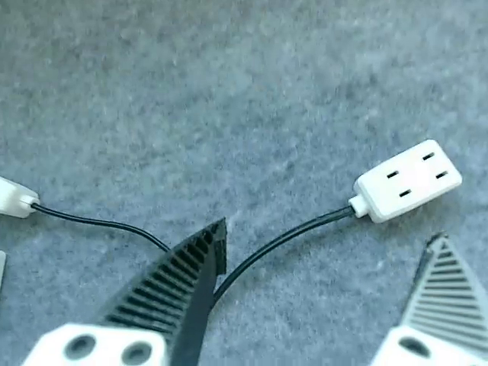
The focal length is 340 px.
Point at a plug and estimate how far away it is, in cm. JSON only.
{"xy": [421, 173], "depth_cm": 18.4}
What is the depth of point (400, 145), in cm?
20.9
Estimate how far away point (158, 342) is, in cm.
7.2
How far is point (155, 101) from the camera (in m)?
0.24
